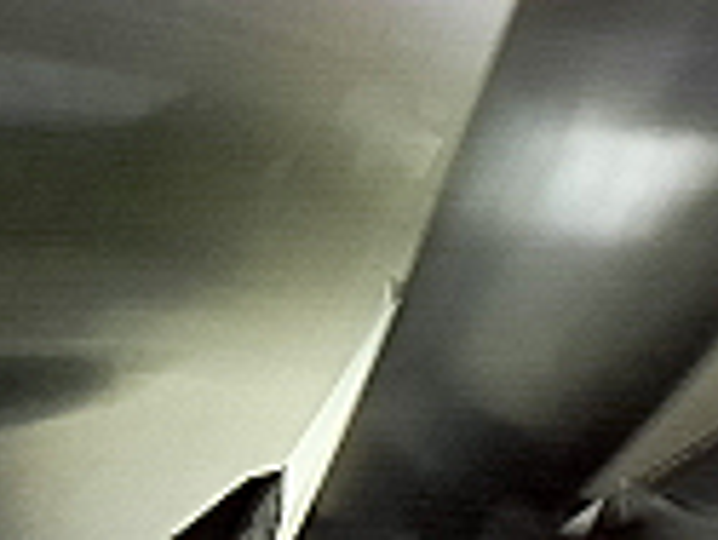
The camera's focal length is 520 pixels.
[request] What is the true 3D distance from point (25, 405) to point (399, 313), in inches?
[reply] 2.8 inches
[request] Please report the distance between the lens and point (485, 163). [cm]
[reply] 7.3 centimeters
